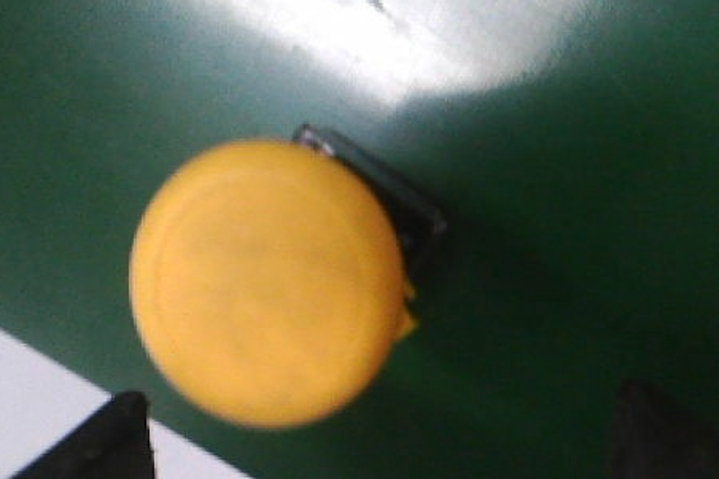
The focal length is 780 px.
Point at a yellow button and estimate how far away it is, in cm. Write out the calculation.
Pixel: (268, 276)
Opposite edges: (261, 140), (272, 426)
Apparent span = sqrt((272 - 261)^2 + (426 - 140)^2) = 286 px
Actual span ≈ 3.9 cm
Distance = focal length * actual span / apparent span = 780 * 3.9 / 286 = 10.6 cm
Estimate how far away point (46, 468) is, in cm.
9.0
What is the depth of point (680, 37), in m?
0.164
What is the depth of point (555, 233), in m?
0.172
